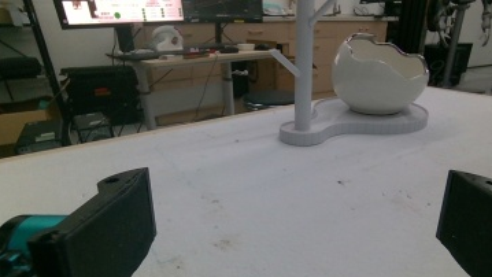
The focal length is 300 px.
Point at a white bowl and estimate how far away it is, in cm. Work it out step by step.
Position in the image: (380, 74)
Opposite edges: (335, 61), (417, 95)
Apparent span = sqrt((417 - 335)^2 + (95 - 61)^2) = 89 px
True span ≈ 12.0 cm
Distance from the camera = focal length * true span / apparent span = 300 * 12.0 / 89 = 40.4 cm
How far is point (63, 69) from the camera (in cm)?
213.6
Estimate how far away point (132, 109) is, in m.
2.30
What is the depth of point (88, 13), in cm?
135.9
